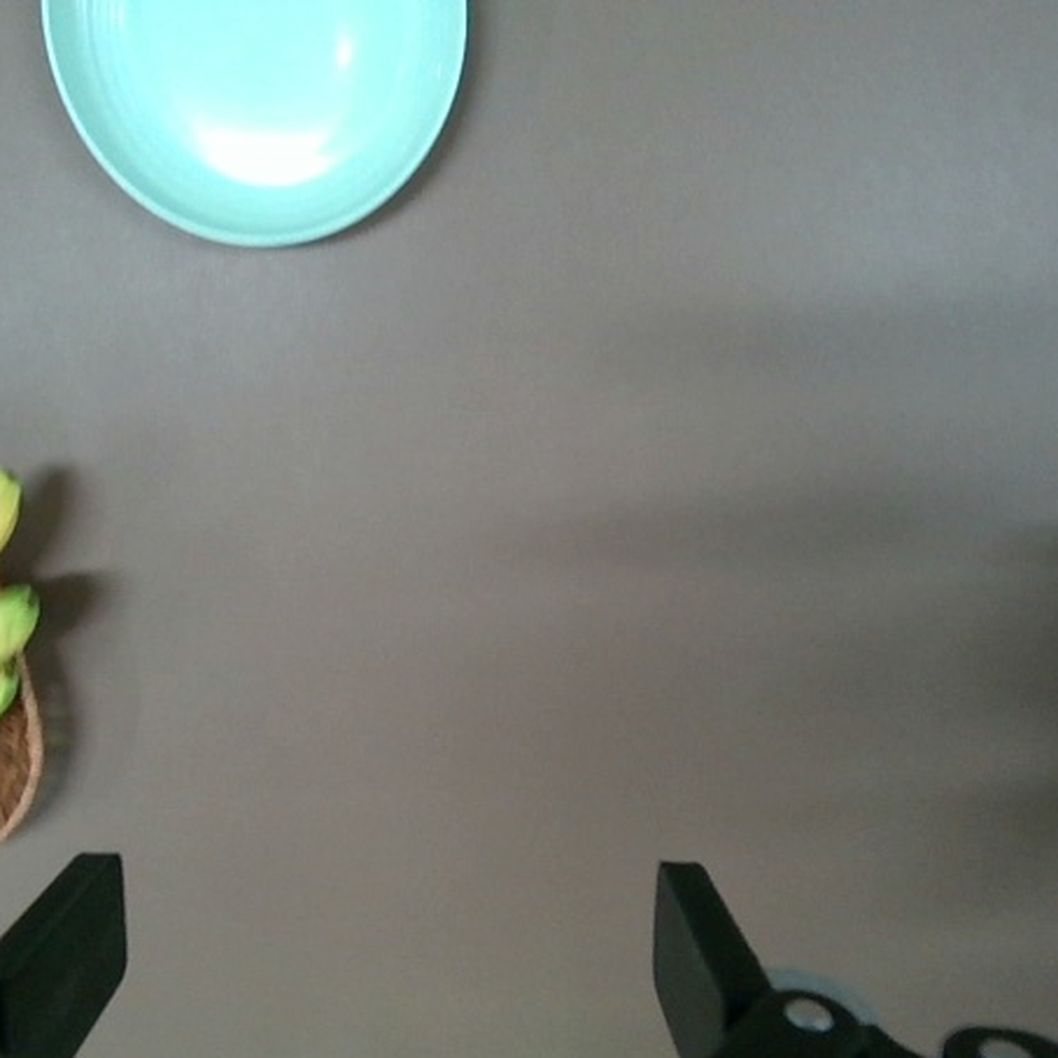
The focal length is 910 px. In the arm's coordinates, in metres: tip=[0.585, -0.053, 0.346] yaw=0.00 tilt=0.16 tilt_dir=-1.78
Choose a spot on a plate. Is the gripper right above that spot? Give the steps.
Plate: at (262, 122)
Where the gripper would land: (450, 524)
Offset right in the image ≈ -0.090 m
Offset up in the image ≈ 0.208 m
Image right, in the arm's axes = (cos(yaw), sin(yaw)) = (cos(0.00), sin(0.00)) = (1.000, 0.000)
Image up, in the arm's axes = (-sin(yaw), cos(yaw)) = (0.000, 1.000)
Move = offset right * image right + offset up * image up = -0.090 * (1.000, 0.000) + 0.208 * (0.000, 1.000) = (-0.090, 0.208) m
Target = tip + move = (0.585, -0.053) + (-0.090, 0.208) = (0.495, 0.155) m
Length of the move = sqrt((-0.090)^2 + 0.208^2) = 0.227 m
Lined up (within 0.02 m)? 0.227 >= 0.02, so no
